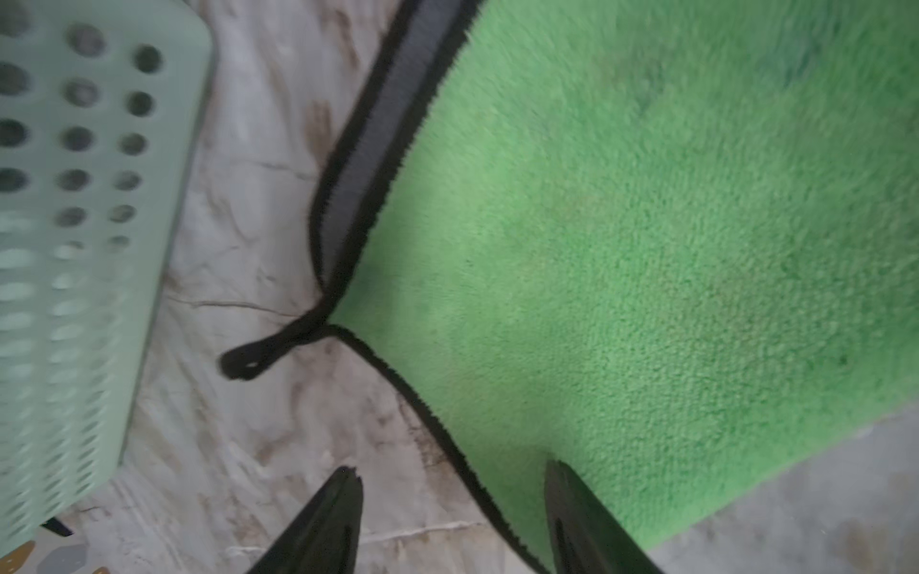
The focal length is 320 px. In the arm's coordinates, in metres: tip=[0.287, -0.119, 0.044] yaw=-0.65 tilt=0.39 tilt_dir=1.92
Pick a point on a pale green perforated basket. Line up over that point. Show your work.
Pale green perforated basket: pixel (103, 64)
Going straight down, the gripper lands at: (481, 416)
Offset right in the image ~ -0.103 m
Offset up in the image ~ 0.110 m
Image right, in the arm's axes = (cos(yaw), sin(yaw)) = (cos(-0.65), sin(-0.65)) = (0.796, -0.605)
Image up, in the arm's axes = (-sin(yaw), cos(yaw)) = (0.605, 0.796)
Move = offset right * image right + offset up * image up = -0.103 * (0.796, -0.605) + 0.110 * (0.605, 0.796) = (-0.015, 0.150) m
New position = tip + move = (0.287, -0.119) + (-0.015, 0.150) = (0.272, 0.031) m
Length of the move = sqrt((-0.015)**2 + 0.150**2) = 0.151 m
Lined up before the move (within 0.02 m)? 0.151 >= 0.02, so no
